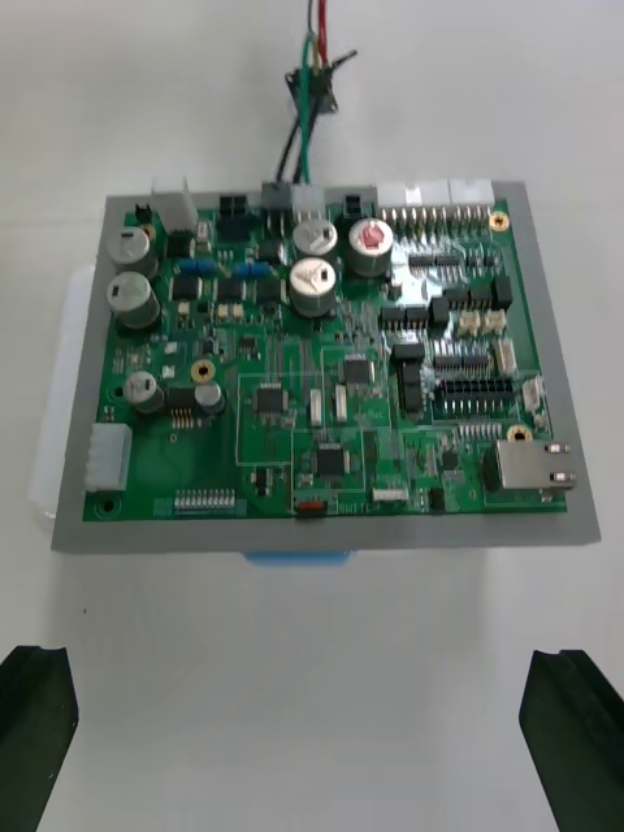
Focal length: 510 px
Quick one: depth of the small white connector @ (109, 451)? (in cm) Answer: 18.2 centimeters from the camera.
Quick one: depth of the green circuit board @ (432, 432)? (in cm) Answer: 18.7 centimeters from the camera.
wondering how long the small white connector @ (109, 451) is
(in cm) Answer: About 2.4 centimeters.
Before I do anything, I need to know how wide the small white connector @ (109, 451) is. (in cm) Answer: About 1.4 centimeters across.
